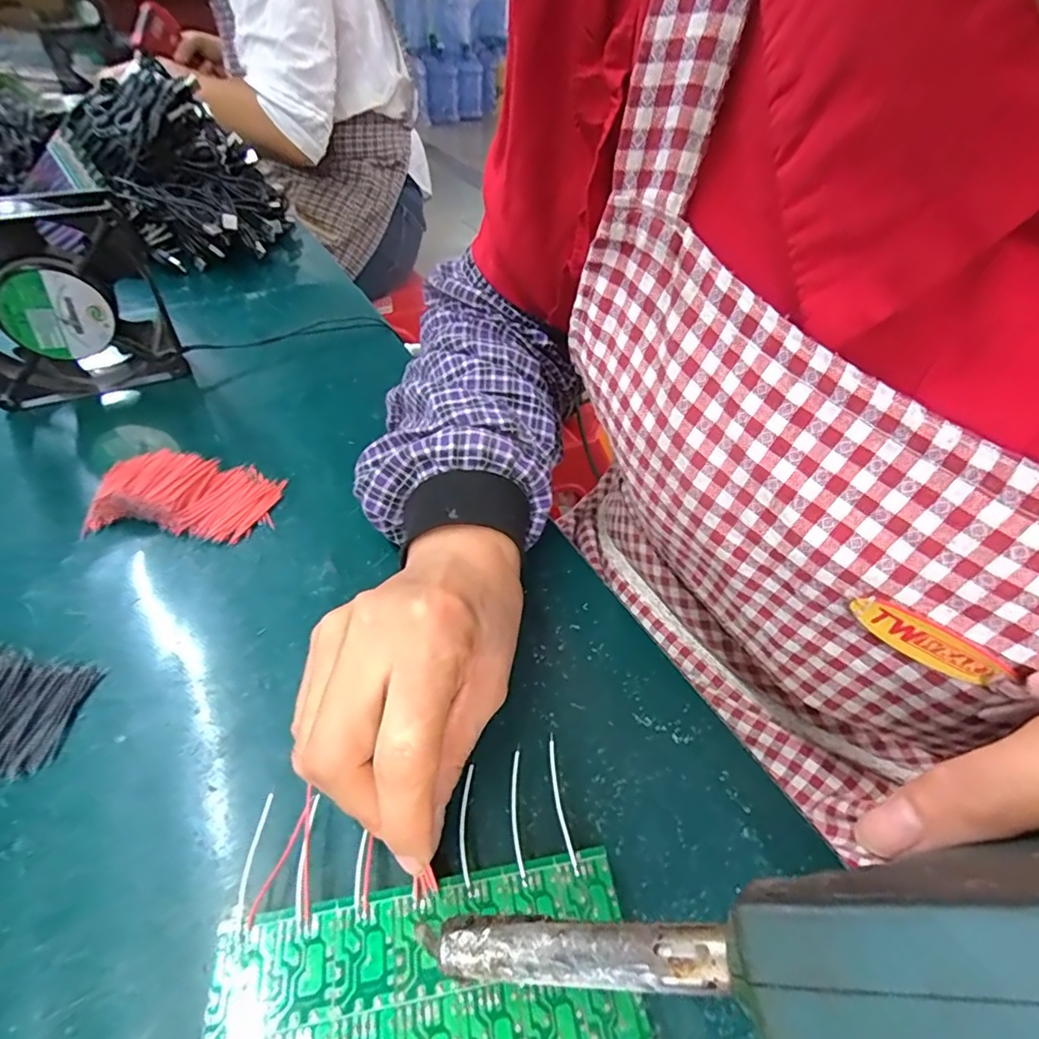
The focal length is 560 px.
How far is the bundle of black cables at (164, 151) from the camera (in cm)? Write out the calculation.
Edge pixels: (125, 75), (263, 257)
Real size ~ 22.5 cm
Size in pixels = sqrt((263 - 125)**2 + (257 - 75)**2) = 228 px
Depth = focal length * real size / size in pixels = 560 * 22.5 / 228 = 55.3 cm
